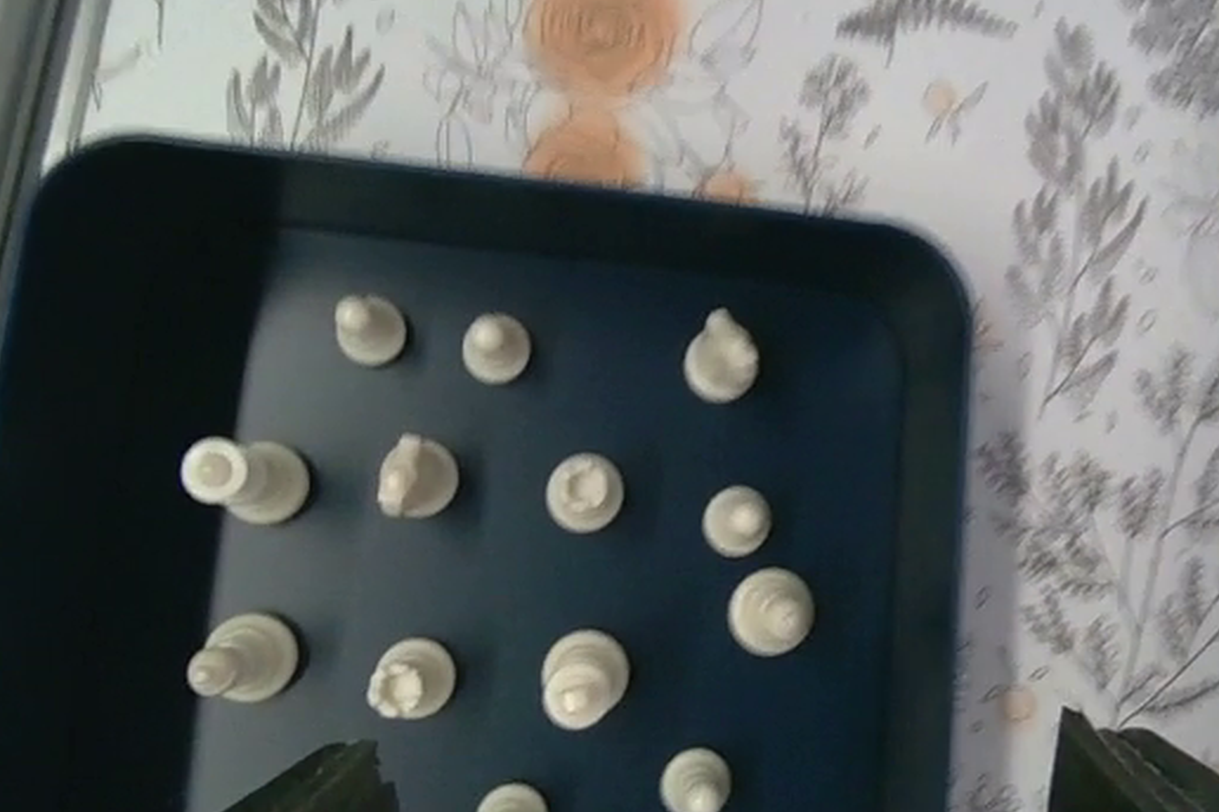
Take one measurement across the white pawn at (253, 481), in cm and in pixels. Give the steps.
Physical span ≈ 2.8 cm
Edges: (182, 474), (309, 487)
Apparent span = √((309 - 182)² + (487 - 474)²) = 128 px
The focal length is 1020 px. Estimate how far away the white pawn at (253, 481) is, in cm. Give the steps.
Distance from the camera = focal length × physical span / apparent span = 1020 × 2.8 / 128 = 22.3 cm
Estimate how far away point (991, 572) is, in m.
0.26
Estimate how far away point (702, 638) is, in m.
0.24
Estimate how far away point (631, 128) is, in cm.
26.1
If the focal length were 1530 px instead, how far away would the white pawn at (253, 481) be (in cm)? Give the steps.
Distance from the camera = focal length × physical span / apparent span = 1530 × 2.8 / 128 = 33.5 cm
